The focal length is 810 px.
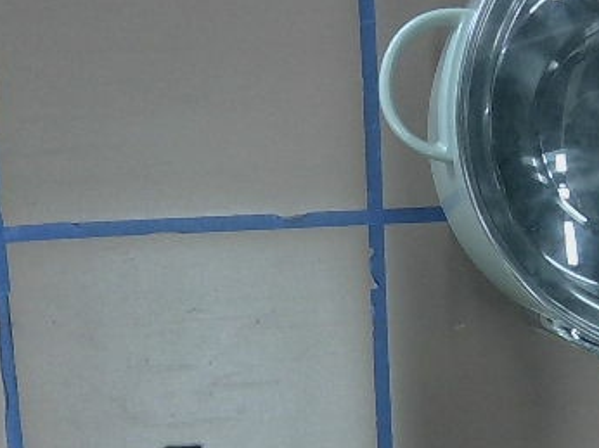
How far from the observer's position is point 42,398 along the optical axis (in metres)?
0.537

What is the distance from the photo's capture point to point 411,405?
51.6 cm

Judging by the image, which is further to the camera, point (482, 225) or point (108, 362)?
point (108, 362)

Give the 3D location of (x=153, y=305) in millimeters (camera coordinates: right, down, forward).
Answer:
(-92, 52, 527)

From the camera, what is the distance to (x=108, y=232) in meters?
0.527

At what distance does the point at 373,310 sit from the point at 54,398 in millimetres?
213

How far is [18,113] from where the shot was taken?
0.528 m

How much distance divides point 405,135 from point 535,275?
0.303ft

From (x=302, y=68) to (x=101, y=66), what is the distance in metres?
0.124

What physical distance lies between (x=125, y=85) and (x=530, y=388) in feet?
1.048

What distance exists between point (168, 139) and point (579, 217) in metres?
0.255

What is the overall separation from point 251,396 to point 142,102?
198 millimetres

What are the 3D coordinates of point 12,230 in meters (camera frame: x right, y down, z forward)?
(-0.179, 0.005, 0.532)

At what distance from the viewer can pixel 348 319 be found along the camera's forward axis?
1.694 feet

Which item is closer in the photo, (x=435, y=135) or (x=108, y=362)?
(x=435, y=135)

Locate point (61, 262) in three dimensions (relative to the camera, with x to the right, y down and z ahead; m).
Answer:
(-0.149, 0.025, 0.530)

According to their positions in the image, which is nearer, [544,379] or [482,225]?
[482,225]

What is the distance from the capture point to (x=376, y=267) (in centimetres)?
51.3

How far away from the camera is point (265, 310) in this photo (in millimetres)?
521

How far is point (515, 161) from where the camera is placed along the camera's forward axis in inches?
17.87

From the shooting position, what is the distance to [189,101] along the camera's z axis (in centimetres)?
51.8
